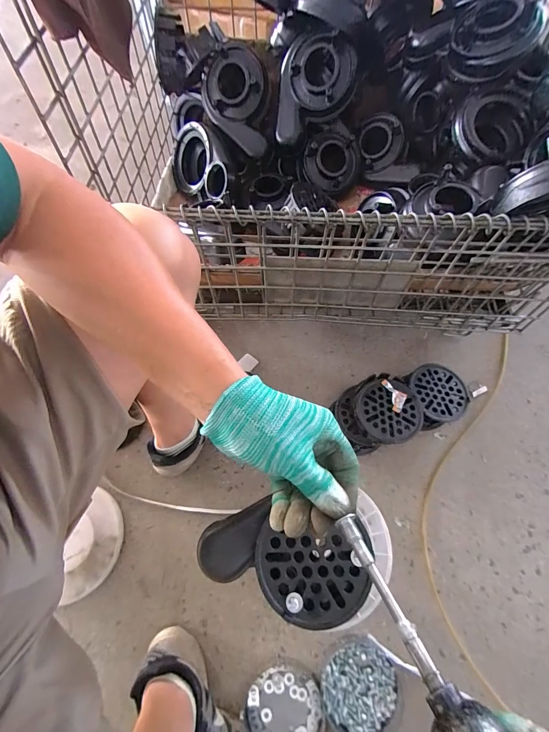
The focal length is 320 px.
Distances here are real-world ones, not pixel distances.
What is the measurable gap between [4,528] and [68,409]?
120 millimetres

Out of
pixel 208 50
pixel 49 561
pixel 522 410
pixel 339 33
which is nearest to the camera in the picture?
pixel 49 561

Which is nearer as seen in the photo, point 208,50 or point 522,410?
point 208,50

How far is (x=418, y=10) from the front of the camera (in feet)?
2.08

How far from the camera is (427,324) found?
25.80 inches

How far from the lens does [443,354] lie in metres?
0.79

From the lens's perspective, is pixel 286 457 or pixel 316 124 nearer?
pixel 286 457

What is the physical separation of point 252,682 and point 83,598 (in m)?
0.35

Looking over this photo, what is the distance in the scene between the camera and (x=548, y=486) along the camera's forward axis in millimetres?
673

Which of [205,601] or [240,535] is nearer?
[240,535]

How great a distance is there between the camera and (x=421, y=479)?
69.1 centimetres

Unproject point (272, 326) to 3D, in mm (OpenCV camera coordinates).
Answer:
(-6, -103, 833)

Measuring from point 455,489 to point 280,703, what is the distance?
1.669ft

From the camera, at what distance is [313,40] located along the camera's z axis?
59.0 centimetres

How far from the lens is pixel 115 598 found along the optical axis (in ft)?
2.02

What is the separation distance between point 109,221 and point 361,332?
0.67 metres

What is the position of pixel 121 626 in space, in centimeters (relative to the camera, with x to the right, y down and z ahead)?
(-28.4, 48.4, 59.6)

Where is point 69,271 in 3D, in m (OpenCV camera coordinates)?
(-0.162, -0.075, 0.253)

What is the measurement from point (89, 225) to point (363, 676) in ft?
2.56

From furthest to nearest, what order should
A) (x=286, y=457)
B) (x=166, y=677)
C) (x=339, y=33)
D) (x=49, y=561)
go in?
1. (x=339, y=33)
2. (x=166, y=677)
3. (x=49, y=561)
4. (x=286, y=457)

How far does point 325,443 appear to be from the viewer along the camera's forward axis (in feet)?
0.88

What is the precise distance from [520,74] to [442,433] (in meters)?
0.69

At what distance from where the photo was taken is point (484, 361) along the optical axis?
0.78m
